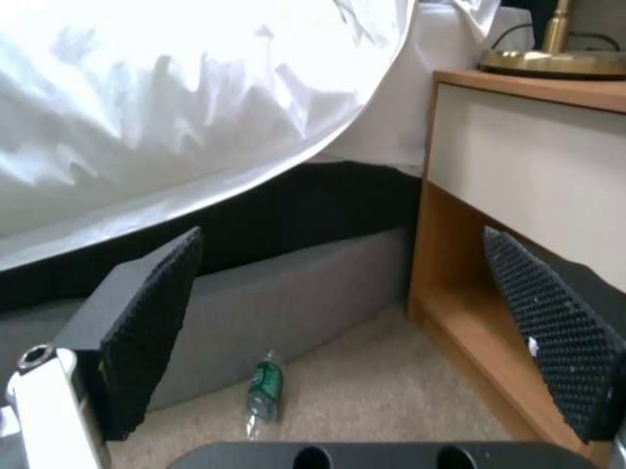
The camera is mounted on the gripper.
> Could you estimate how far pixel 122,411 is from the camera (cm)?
Approx. 7.6cm.
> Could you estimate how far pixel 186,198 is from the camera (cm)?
Approx. 46.4cm.
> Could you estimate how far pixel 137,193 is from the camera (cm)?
Approx. 44.6cm.
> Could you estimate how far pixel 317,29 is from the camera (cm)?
Approx. 48.0cm.
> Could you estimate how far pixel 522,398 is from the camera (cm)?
Approx. 53.1cm.
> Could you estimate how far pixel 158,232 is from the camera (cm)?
Approx. 50.2cm.
